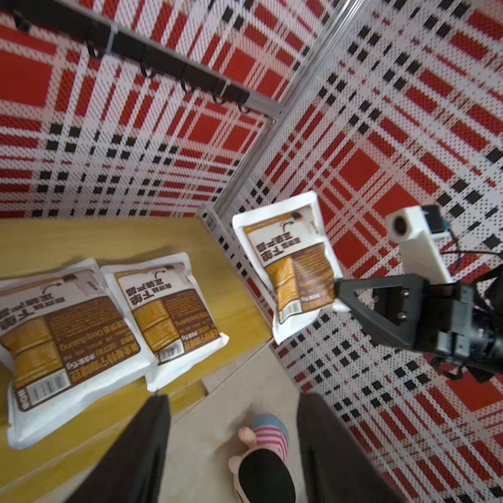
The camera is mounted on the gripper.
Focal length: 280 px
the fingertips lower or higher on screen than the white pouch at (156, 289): lower
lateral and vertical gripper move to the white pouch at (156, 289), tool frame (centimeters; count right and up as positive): [-7.1, -6.4]
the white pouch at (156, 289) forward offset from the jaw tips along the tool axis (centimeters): 16.0
